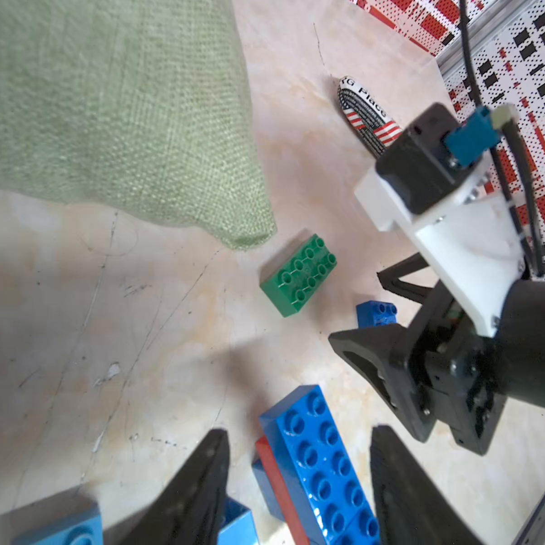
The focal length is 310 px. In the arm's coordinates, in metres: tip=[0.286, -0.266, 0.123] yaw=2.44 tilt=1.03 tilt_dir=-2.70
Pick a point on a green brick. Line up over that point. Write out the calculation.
Green brick: at (292, 284)
Spot straight below the gripper: (189, 432)
Offset right in the picture ≈ 0.057 m
Offset up in the picture ≈ 0.093 m
Picture right, in the arm's axes = (cos(yaw), sin(yaw)) = (cos(2.44), sin(2.44)) = (-0.764, 0.645)
Picture up, in the arm's axes = (-sin(yaw), cos(yaw)) = (-0.645, -0.764)
Move = offset right × picture right + offset up × picture up = 0.057 × (-0.764, 0.645) + 0.093 × (-0.645, -0.764) = (-0.104, -0.034) m
New position = tip + move = (0.286, -0.266) + (-0.104, -0.034) = (0.182, -0.300) m
Length of the move = √((-0.104)² + (-0.034)²) = 0.109 m
Already lined up (within 0.02 m)? 0.109 ≥ 0.02, so no
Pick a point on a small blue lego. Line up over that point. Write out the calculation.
Small blue lego: at (377, 313)
Spot straight below the gripper: (189, 432)
Offset right in the picture ≈ 0.148 m
Offset up in the picture ≈ 0.087 m
Picture right, in the arm's axes = (cos(yaw), sin(yaw)) = (cos(2.44), sin(2.44)) = (-0.764, 0.645)
Picture up, in the arm's axes = (-sin(yaw), cos(yaw)) = (-0.645, -0.764)
Move = offset right × picture right + offset up × picture up = 0.148 × (-0.764, 0.645) + 0.087 × (-0.645, -0.764) = (-0.169, 0.029) m
New position = tip + move = (0.286, -0.266) + (-0.169, 0.029) = (0.117, -0.237) m
Length of the move = √((-0.169)² + 0.029²) = 0.171 m
Already lined up (within 0.02 m)? 0.171 ≥ 0.02, so no
